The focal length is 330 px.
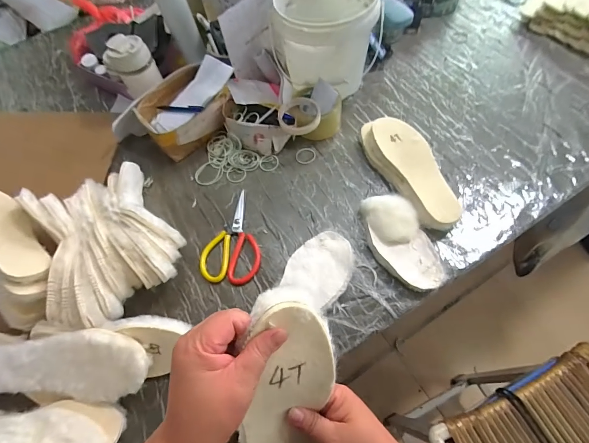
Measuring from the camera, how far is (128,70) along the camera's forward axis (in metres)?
0.70

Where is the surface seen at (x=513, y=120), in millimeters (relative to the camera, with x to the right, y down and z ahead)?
(460, -211, 686)

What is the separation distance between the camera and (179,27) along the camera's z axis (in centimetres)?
75.9

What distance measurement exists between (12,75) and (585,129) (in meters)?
1.38

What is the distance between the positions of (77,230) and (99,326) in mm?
184

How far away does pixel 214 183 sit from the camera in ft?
2.26

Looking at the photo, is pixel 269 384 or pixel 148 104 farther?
pixel 148 104

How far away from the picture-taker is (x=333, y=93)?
0.67 meters

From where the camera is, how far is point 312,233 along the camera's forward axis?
2.008ft

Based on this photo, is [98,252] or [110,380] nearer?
[110,380]

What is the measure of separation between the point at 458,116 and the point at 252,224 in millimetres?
506

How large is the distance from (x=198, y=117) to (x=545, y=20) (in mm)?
846

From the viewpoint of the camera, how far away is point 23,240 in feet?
1.89

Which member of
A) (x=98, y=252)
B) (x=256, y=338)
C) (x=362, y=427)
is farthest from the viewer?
(x=98, y=252)

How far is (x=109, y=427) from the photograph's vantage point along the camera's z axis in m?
0.45

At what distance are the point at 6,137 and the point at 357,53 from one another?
2.785 feet

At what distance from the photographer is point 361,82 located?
2.547 ft

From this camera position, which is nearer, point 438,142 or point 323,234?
point 323,234

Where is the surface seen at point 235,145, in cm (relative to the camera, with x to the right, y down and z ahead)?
(-12.8, -16.5, 70.9)

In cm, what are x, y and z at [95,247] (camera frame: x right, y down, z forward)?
(-32.4, 4.2, 53.1)

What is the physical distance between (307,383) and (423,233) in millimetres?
363

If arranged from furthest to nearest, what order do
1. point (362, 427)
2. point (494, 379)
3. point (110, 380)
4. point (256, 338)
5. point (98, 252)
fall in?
point (494, 379) > point (98, 252) > point (110, 380) > point (362, 427) > point (256, 338)

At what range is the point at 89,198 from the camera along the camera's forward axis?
0.61 m
